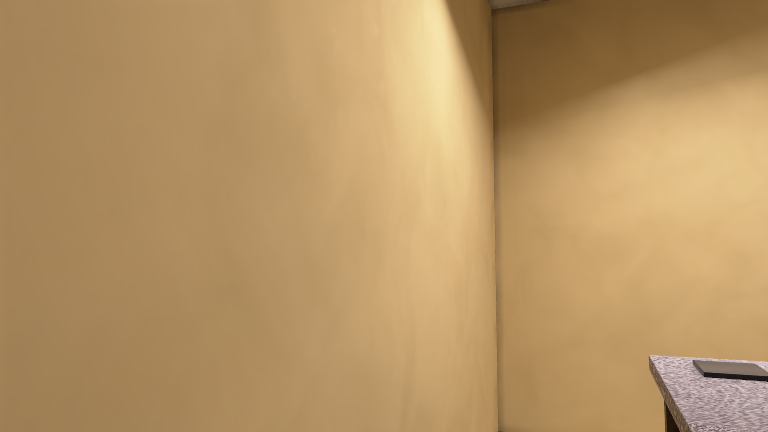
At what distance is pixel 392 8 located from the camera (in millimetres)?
1660

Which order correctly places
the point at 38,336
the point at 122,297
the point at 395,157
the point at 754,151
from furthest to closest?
the point at 754,151 → the point at 395,157 → the point at 122,297 → the point at 38,336

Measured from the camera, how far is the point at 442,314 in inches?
82.96

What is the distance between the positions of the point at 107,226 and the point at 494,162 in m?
2.865

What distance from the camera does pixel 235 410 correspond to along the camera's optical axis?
2.907 ft

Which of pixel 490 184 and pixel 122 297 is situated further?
pixel 490 184

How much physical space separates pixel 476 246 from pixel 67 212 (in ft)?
7.559

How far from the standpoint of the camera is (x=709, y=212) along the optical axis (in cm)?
289.8

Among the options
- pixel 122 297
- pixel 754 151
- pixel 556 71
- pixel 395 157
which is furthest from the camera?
pixel 556 71

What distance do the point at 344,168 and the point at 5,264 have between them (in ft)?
2.709

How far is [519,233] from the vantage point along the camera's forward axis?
3.242 meters

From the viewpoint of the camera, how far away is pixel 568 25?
322.3 centimetres

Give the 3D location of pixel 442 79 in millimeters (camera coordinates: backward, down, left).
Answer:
(-2207, -551, -236)

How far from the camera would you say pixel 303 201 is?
1.114 m

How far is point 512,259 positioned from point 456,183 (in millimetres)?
1048

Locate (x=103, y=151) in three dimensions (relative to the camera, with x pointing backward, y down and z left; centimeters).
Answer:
(-66.0, -7.8, 33.8)

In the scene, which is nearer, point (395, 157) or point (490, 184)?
point (395, 157)

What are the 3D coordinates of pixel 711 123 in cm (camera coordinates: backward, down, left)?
(-292.3, -49.4, -175.0)

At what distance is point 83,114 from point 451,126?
71.99 inches

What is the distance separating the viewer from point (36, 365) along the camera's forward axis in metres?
0.573

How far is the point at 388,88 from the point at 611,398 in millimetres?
2320

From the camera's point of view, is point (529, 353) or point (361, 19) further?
point (529, 353)

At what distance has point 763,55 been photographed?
2.859 meters
